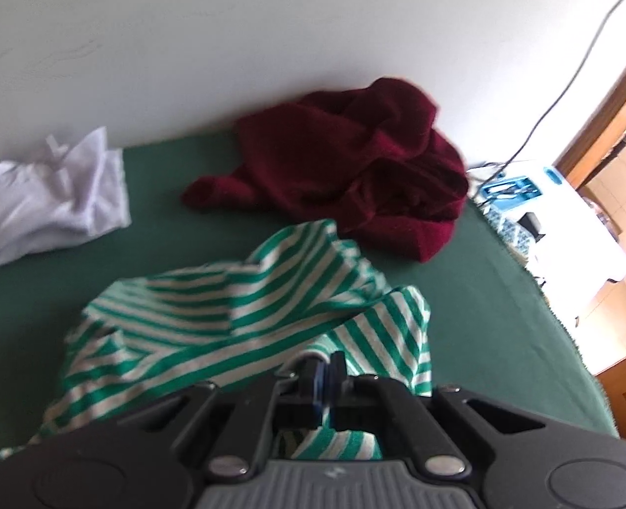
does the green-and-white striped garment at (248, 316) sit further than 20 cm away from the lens Yes.
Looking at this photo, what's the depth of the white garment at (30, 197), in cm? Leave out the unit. 28.8
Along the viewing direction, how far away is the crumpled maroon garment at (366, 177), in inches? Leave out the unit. 17.2
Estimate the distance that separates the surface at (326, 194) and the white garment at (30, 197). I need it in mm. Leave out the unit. 334
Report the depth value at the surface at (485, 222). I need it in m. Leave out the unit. 0.519
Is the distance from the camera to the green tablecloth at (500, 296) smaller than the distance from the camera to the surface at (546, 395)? No.
